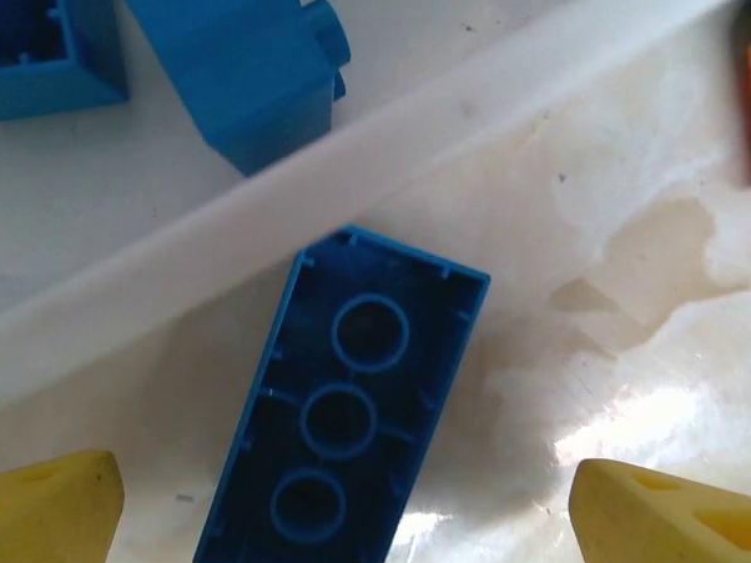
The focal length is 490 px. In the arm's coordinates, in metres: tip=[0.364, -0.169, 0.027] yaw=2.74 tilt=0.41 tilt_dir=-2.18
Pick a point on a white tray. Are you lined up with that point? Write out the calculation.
White tray: at (202, 235)
Spot straight below the gripper: (347, 480)
Gap right in the image: about -0.028 m
Gap up in the image: about 0.047 m
Image right, in the arm's axes = (cos(yaw), sin(yaw)) = (cos(2.74), sin(2.74)) = (-0.920, 0.391)
Image up, in the arm's axes = (-sin(yaw), cos(yaw)) = (-0.391, -0.920)
Move = gap right * image right + gap up * image up = -0.028 * (-0.920, 0.391) + 0.047 * (-0.391, -0.920) = (0.007, -0.054) m
New position = tip + move = (0.364, -0.169) + (0.007, -0.054) = (0.371, -0.223) m
Length of the move = sqrt(0.007^2 + (-0.054)^2) = 0.054 m
Lined up (within 0.02 m)? 0.054 >= 0.02, so no
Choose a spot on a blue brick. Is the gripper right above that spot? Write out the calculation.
Blue brick: at (346, 416)
Spot straight below the gripper: (347, 480)
Gap right in the image: about 0.000 m
Gap up in the image: about 0.014 m
Image right, in the arm's axes = (cos(yaw), sin(yaw)) = (cos(2.74), sin(2.74)) = (-0.920, 0.391)
Image up, in the arm's axes = (-sin(yaw), cos(yaw)) = (-0.391, -0.920)
Move = gap right * image right + gap up * image up = 0.000 * (-0.920, 0.391) + 0.014 * (-0.391, -0.920) = (-0.005, -0.013) m
New position = tip + move = (0.364, -0.169) + (-0.005, -0.013) = (0.359, -0.182) m
Length of the move = sqrt((-0.005)^2 + (-0.013)^2) = 0.014 m
Lined up (within 0.02 m)? 0.014 < 0.02, so yes
